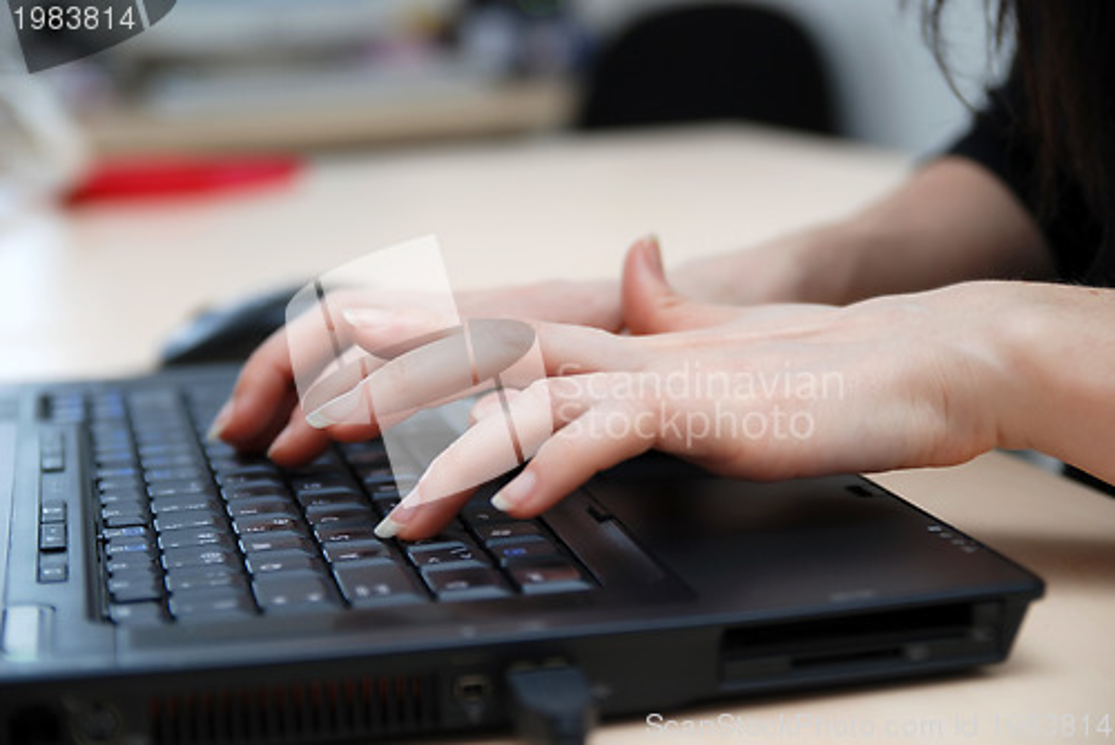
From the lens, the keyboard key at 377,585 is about 17 in away.
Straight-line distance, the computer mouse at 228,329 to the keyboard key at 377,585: 10 in.
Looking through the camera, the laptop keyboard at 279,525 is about 19 in away.
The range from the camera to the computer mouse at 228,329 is 27 in.
